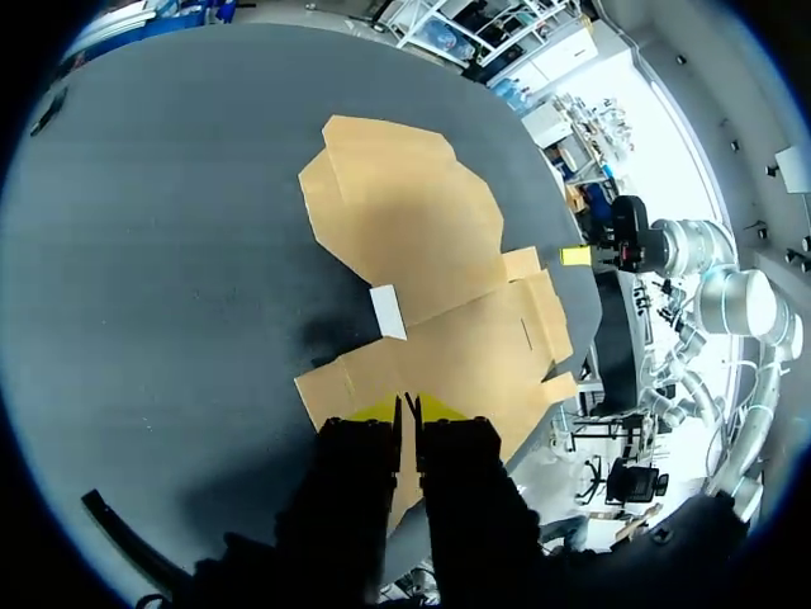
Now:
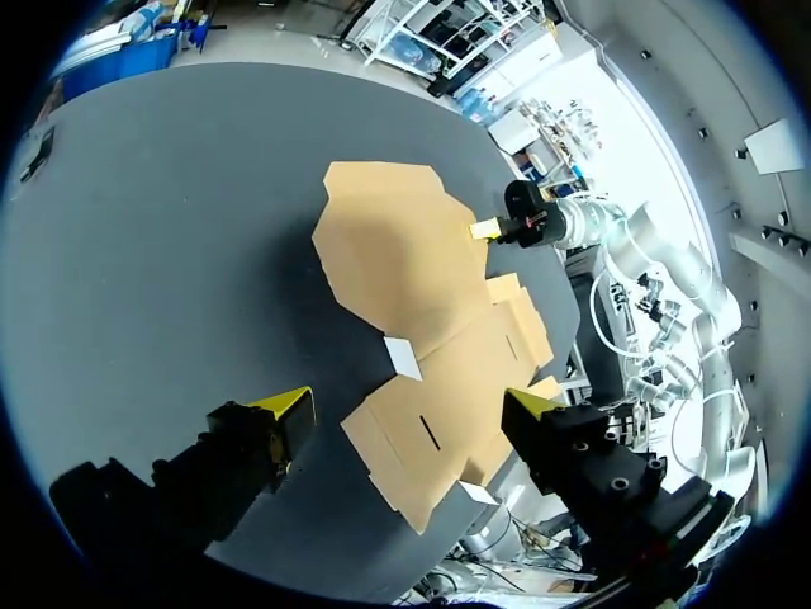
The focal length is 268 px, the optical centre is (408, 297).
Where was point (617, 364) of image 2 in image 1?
[634, 372]
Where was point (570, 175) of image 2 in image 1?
[601, 175]
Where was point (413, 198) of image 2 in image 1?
[424, 157]
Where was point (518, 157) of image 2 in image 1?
[550, 152]
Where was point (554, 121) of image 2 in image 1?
[587, 118]
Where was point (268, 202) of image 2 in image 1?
[259, 145]
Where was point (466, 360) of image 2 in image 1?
[469, 337]
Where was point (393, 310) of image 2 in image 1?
[385, 265]
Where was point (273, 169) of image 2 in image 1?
[270, 117]
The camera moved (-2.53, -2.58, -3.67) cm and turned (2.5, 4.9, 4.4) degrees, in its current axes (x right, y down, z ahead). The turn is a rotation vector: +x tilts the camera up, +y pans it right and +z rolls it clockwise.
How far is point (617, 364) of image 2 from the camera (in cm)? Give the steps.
Same point in image 1: (634, 372)
Lens distortion: too large to triangulate
Depth by eye ~ 104.0 cm
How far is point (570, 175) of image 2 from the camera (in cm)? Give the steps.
Same point in image 1: (601, 175)
Lens distortion: too large to triangulate
Depth by eye ~ 332.8 cm
